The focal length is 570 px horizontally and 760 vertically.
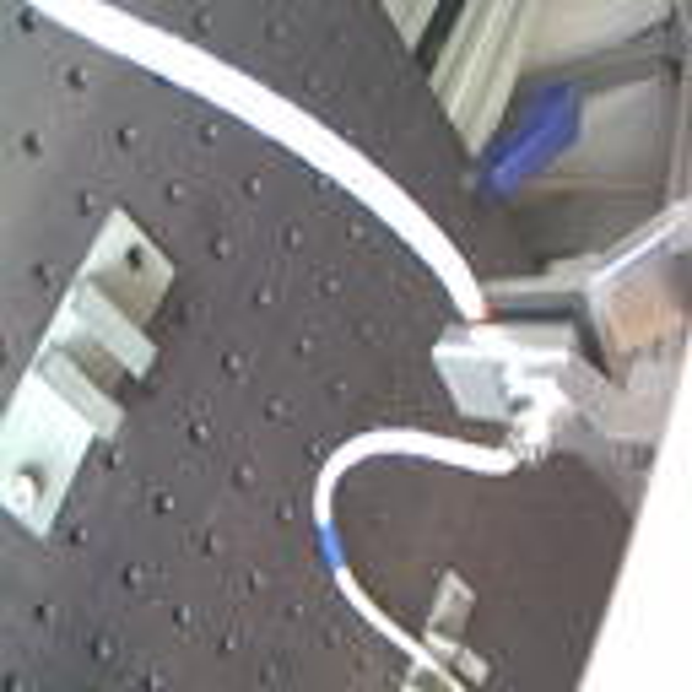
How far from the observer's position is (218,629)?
22.3 cm

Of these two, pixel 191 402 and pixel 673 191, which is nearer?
pixel 191 402

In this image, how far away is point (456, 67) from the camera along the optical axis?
14.00 inches

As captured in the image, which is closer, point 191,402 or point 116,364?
point 116,364

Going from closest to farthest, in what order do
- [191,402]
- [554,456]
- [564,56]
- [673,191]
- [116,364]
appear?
[116,364] → [191,402] → [554,456] → [673,191] → [564,56]

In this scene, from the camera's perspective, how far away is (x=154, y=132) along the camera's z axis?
0.672 feet

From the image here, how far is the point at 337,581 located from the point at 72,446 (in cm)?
13.2

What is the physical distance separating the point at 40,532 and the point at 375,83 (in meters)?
0.21

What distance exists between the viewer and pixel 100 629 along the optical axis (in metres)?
0.19

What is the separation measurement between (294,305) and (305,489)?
0.06 meters

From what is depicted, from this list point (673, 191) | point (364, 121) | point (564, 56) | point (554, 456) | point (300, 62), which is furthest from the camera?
point (564, 56)

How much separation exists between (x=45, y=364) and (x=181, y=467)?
7.0 centimetres

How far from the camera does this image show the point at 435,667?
0.965 feet

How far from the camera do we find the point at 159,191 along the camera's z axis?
8.14 inches

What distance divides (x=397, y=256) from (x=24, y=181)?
176 mm

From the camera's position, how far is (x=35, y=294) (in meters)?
0.18

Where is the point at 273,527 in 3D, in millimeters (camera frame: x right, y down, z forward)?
(-29, 59, 239)

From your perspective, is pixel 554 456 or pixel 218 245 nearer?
pixel 218 245

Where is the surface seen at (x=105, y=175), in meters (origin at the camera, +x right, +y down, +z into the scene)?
(-0.087, -0.047, 0.193)

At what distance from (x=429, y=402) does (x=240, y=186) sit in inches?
5.26

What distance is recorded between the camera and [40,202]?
17.9 cm

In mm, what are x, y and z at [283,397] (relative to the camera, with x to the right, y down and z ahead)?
(-25, 17, 243)

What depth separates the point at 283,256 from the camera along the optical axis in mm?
242
